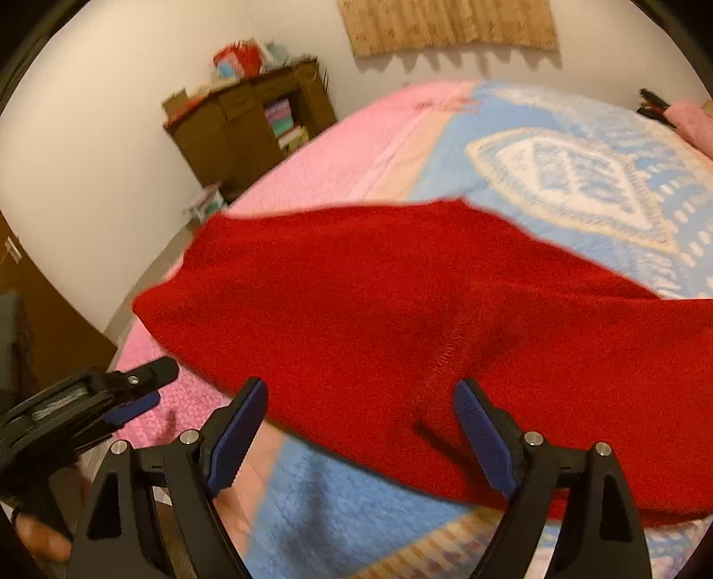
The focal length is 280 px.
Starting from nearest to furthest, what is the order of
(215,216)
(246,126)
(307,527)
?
1. (307,527)
2. (215,216)
3. (246,126)

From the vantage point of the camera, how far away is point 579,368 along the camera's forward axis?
0.128 metres

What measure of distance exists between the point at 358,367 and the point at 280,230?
17.6 centimetres

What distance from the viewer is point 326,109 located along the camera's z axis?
6.025 feet

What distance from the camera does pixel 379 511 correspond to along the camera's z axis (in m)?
0.134

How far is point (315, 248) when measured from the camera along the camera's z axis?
9.43 inches

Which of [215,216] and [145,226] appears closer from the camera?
[215,216]

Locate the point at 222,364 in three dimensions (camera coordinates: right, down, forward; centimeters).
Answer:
(-11.0, 4.7, 19.8)

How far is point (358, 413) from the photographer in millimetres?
159

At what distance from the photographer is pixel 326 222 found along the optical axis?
0.266m

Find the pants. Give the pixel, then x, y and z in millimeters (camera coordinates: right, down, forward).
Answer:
(379, 303), at (15, -2, 196)

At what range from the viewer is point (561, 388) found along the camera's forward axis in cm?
12.5

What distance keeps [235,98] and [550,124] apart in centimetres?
154.2

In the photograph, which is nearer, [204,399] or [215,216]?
[204,399]

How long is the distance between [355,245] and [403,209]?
0.211 feet

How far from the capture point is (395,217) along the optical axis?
0.799 ft

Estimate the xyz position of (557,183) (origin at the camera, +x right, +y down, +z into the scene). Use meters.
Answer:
(0.275, -0.170, 0.277)

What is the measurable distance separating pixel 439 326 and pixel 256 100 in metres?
1.784
